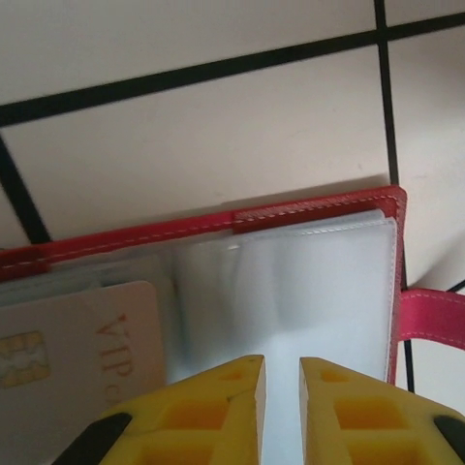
* **gripper move toward the pale credit card at [61, 354]:** 0.05 m to the left, 0.01 m up, 0.01 m back
